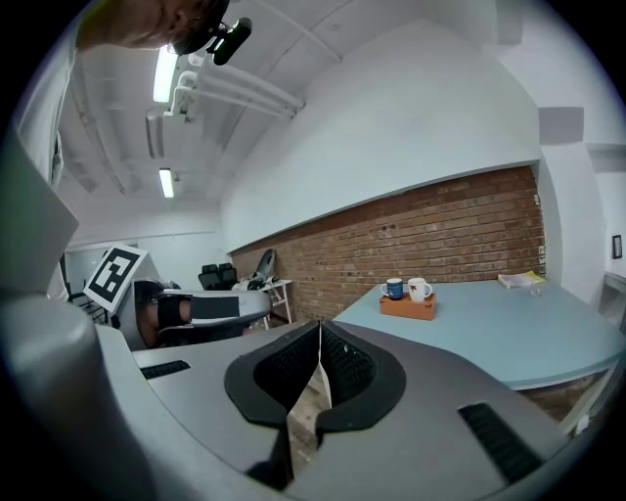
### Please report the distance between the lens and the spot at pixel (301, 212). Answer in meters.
1.48 m.

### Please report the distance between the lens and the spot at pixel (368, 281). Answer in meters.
1.20 m.

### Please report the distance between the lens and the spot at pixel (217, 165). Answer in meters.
2.49 m.

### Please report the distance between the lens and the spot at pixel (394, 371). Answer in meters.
0.05 m.

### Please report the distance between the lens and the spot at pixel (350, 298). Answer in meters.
1.34 m.

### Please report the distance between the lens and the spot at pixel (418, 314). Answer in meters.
0.54 m.

